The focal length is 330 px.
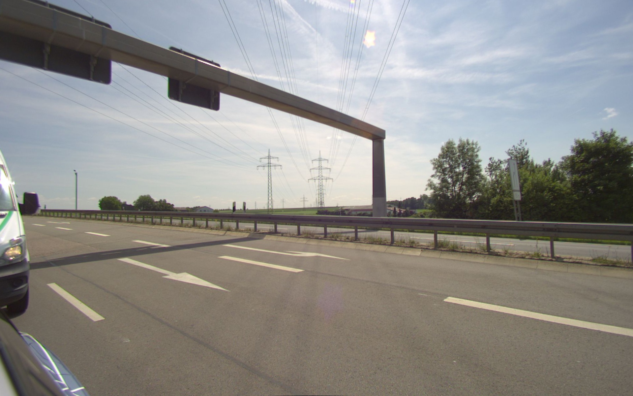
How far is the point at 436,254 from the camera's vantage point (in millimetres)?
8198

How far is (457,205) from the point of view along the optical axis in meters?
35.7

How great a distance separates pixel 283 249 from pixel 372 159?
47.0 feet

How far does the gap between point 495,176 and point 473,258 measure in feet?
102

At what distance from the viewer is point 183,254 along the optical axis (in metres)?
9.30

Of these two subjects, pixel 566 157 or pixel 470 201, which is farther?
pixel 470 201

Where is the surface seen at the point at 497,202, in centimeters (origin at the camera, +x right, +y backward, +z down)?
(1829, -3233, 56)

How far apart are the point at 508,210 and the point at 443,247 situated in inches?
1078

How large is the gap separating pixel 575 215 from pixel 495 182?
713 centimetres

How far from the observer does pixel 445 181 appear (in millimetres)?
35578

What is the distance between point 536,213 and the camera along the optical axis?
2985 centimetres

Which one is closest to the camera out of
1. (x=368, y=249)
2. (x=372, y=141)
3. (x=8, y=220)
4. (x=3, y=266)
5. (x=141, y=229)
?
(x=3, y=266)

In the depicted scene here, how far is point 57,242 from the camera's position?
514 inches

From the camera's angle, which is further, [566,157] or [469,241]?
[566,157]

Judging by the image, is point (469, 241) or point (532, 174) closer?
point (469, 241)

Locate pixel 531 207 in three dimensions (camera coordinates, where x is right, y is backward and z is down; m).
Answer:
(20.50, -30.70, 0.99)

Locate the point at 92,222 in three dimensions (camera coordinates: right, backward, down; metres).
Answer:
(-17.30, -25.97, 1.98)

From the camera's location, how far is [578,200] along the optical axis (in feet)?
98.2

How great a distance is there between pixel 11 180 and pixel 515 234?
967 centimetres

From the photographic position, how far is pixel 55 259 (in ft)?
29.7

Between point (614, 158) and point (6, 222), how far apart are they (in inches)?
1647

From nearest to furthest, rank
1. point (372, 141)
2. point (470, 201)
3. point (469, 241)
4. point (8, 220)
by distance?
1. point (8, 220)
2. point (469, 241)
3. point (372, 141)
4. point (470, 201)

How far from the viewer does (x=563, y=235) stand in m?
6.95
